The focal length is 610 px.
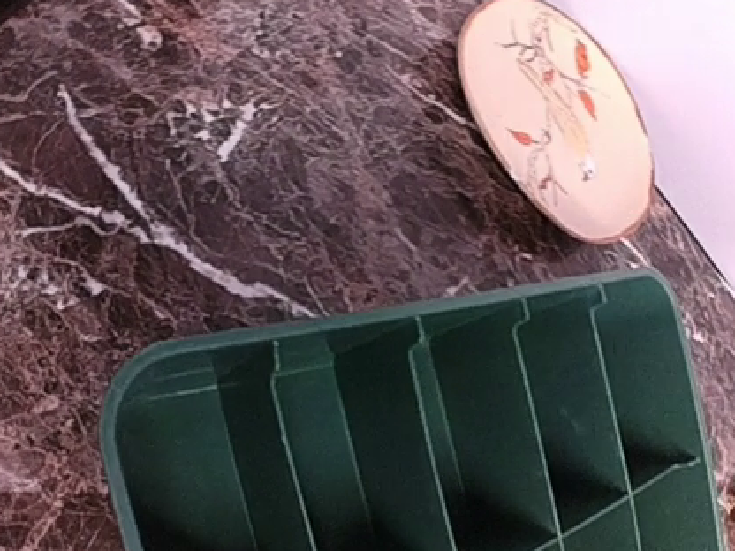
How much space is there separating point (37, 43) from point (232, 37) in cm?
10.7

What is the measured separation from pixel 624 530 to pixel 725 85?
1.152 ft

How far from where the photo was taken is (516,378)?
26.9 cm

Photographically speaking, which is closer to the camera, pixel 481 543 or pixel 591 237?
pixel 481 543

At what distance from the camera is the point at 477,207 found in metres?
0.373

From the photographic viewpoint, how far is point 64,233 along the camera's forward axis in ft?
0.806

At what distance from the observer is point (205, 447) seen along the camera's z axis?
9.85 inches

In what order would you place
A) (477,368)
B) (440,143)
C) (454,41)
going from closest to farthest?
(477,368), (440,143), (454,41)

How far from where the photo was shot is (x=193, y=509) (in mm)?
240

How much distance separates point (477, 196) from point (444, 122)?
5.2cm

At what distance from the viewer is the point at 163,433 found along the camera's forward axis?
0.243 metres

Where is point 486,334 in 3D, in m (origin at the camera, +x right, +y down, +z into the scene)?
(0.057, 0.028, 0.283)

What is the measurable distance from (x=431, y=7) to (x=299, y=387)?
0.282 m

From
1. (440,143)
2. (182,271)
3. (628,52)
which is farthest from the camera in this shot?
(628,52)

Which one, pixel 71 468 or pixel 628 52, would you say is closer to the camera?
pixel 71 468

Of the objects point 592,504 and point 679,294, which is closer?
point 592,504

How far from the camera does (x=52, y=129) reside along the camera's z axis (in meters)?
0.253

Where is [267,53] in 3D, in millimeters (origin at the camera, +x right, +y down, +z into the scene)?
(-57, -124, 323)

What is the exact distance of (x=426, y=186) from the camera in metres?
0.355

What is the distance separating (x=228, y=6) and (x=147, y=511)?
26.6 centimetres

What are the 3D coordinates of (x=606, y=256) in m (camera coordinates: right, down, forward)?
(0.179, -0.015, 0.429)

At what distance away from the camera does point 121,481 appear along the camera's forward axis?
0.158 metres

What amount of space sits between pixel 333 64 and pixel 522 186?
135 mm
